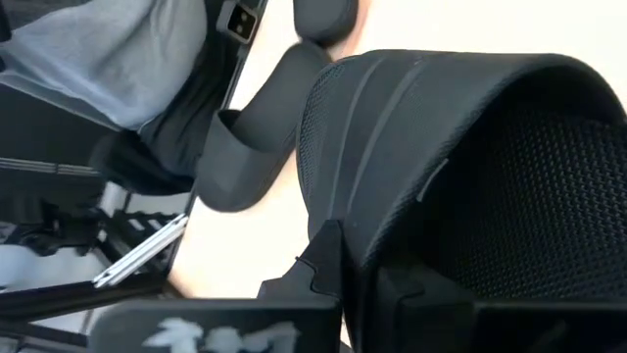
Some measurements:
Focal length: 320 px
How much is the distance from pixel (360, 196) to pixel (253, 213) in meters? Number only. 0.367
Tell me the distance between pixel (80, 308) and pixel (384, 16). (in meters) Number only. 0.542
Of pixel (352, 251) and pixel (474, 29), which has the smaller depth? pixel (352, 251)
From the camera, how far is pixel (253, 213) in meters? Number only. 0.443
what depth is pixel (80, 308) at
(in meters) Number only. 0.419
